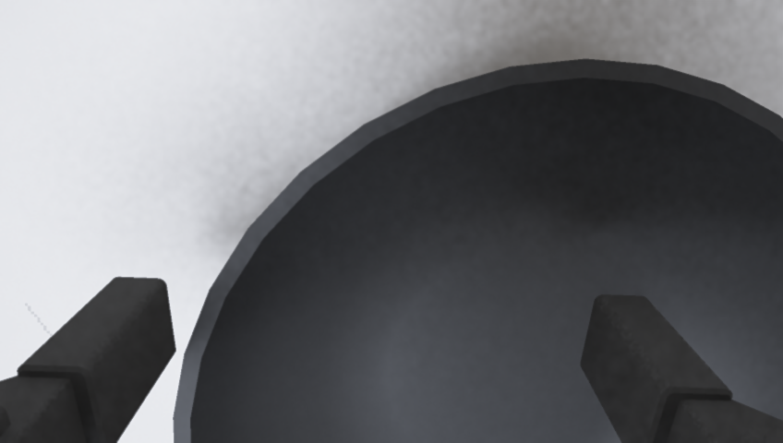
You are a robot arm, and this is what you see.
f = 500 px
[request] Compute the distance along the gripper's forward axis from the finger tips to the bowl seen at column 496, row 262.
(A) 7.6 centimetres
(B) 11.3 centimetres
(C) 5.1 centimetres
(D) 3.4 centimetres
[reply] (D) 3.4 centimetres
[request] Lining up with the spot at column 736, row 162 — what's the left/right and up/down move for the gripper?
(A) 7.0 centimetres to the left / 2.3 centimetres up
(B) 7.0 centimetres to the right / 2.3 centimetres up
(C) 7.0 centimetres to the right / 2.3 centimetres down
(D) 7.0 centimetres to the left / 2.3 centimetres down
[reply] (B) 7.0 centimetres to the right / 2.3 centimetres up
[request] how do i move the hand so it points straight at the spot at column 432, row 333, left/right and up/down
(A) 1.2 centimetres to the right / 2.3 centimetres down
(B) 1.2 centimetres to the right / 2.3 centimetres up
[reply] (A) 1.2 centimetres to the right / 2.3 centimetres down
[request] What forward distance along the gripper's pointing direction separates the fingertips from the spot at column 153, row 408?
(A) 5.9 centimetres
(B) 3.7 centimetres
(C) 9.4 centimetres
(D) 2.4 centimetres
[reply] (D) 2.4 centimetres
[request] Left of the end effector or right of it, where's the bowl seen at column 496, row 262?
(A) left
(B) right
[reply] (B) right
[request] How far to the side of the end effector does the spot at column 153, row 408 lie?
(A) 5.7 centimetres to the left
(B) 5.7 centimetres to the right
[reply] (A) 5.7 centimetres to the left
[request] wrist camera vertical offset from the gripper's centerline to the spot at column 153, row 408
(A) 4.0 centimetres up
(B) 4.0 centimetres down
[reply] (B) 4.0 centimetres down
